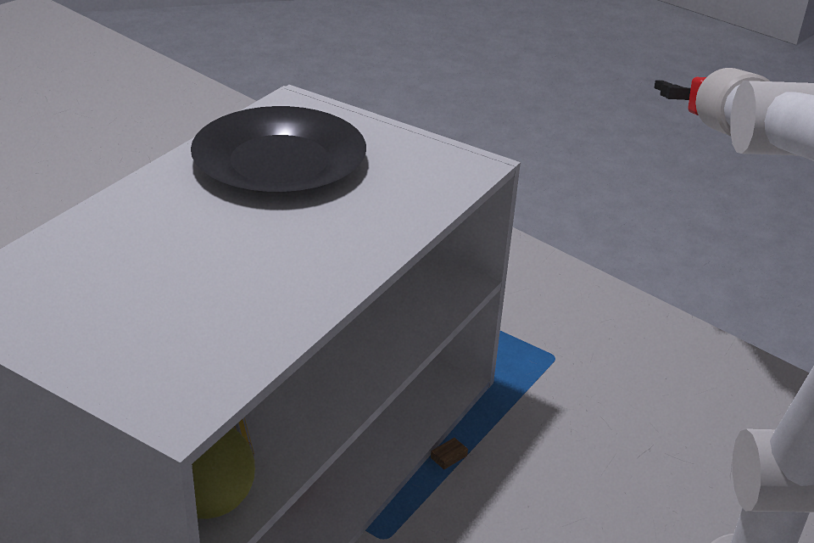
direct distance the plate at (278, 148)–the block at (448, 453):
35.4 cm.
estimated 3D distance, point (724, 460) to point (800, 361):
119.1 cm.
straight-line distance point (662, 101) to point (162, 202):
246.4 cm.
spatial distance point (276, 331) to point (39, 357):
17.2 cm.
depth to the block at (448, 453):
109.2 cm.
farther one between point (662, 101) and the plate at (278, 148):
Point (662, 101).
point (39, 357) z-depth:
77.2 cm.
point (276, 331) depth (from camera):
80.9 cm.
